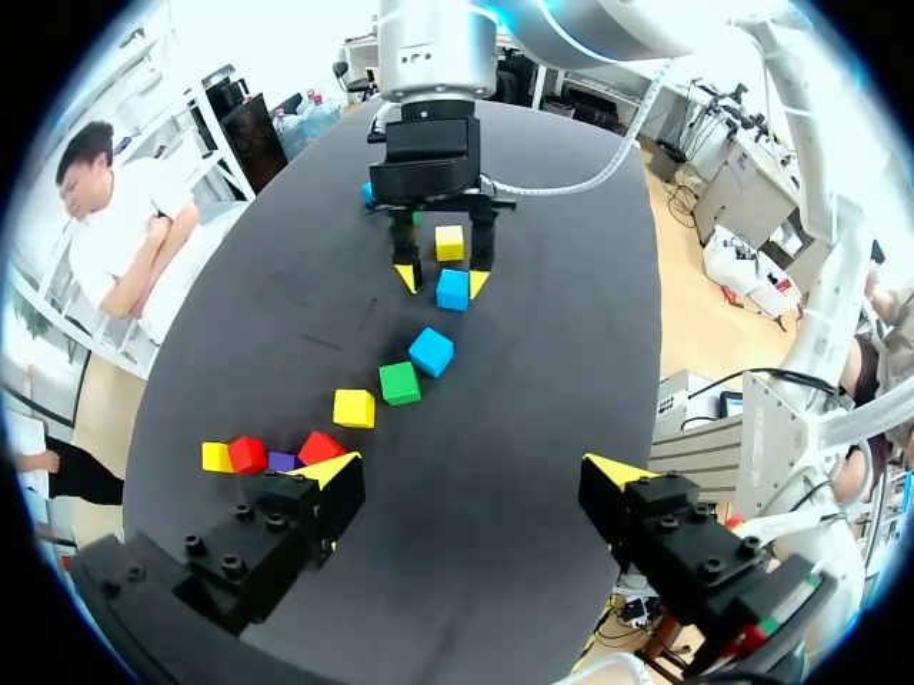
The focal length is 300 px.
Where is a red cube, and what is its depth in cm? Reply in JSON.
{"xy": [322, 448], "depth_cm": 22.8}
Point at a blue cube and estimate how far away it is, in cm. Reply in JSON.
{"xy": [433, 350], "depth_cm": 26.7}
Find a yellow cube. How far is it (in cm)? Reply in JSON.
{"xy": [353, 406], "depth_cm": 24.5}
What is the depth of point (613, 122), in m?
1.77
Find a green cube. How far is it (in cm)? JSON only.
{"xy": [397, 377], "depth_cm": 25.7}
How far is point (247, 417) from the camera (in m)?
0.26
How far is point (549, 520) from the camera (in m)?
0.24
